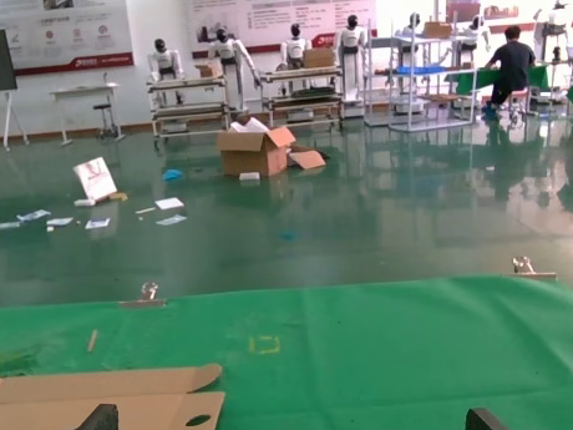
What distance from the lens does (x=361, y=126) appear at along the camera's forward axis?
6.782 metres

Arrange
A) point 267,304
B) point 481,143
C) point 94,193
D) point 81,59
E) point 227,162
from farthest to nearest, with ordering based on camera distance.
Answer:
point 81,59 > point 481,143 > point 227,162 > point 94,193 > point 267,304

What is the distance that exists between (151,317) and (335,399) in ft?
1.047

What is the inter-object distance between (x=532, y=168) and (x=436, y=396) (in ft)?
14.948

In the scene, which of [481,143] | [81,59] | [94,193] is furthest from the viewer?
[81,59]

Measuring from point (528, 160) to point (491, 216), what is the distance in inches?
67.14

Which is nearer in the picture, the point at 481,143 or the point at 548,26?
the point at 481,143

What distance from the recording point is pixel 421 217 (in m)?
3.535

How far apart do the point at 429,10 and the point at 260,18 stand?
2171 mm

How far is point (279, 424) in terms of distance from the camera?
491 millimetres

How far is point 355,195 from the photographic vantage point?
412.3 cm

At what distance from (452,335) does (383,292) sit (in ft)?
0.472

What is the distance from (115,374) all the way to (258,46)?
634.4cm

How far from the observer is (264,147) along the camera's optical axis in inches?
175.48

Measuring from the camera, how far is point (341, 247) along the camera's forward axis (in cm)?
311.6

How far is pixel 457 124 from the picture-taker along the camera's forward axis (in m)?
6.354

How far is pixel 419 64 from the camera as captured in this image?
629.8cm

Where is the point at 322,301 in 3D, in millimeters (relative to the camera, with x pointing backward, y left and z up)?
(-732, -52, -128)

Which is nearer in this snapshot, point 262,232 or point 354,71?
point 262,232

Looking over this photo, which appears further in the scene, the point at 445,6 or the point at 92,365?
the point at 445,6

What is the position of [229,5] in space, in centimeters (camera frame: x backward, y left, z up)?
(-621.3, 73.2, 269.7)

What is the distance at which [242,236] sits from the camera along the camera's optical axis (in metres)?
3.363

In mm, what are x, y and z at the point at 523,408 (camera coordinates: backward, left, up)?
(-493, -235, -191)
